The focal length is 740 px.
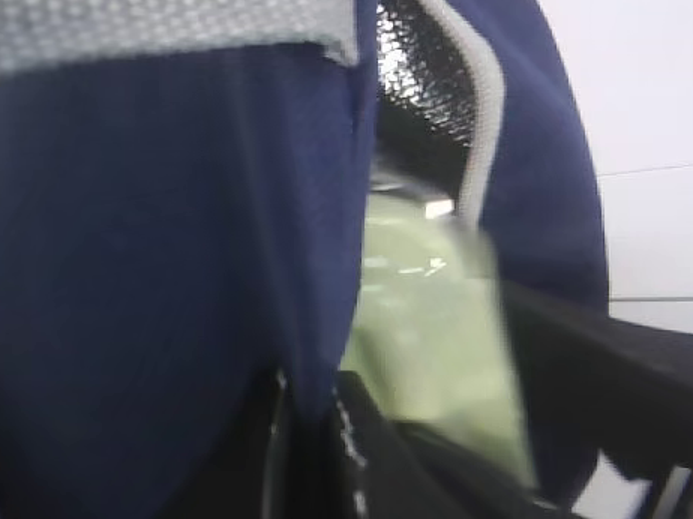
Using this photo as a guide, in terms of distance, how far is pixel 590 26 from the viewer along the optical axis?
2.445ft

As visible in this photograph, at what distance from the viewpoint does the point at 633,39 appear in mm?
748

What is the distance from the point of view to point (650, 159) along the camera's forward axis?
0.885m

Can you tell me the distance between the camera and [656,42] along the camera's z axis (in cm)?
74.6

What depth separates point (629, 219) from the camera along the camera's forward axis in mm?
985

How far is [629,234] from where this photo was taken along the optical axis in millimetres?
1011

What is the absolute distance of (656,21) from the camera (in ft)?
2.376
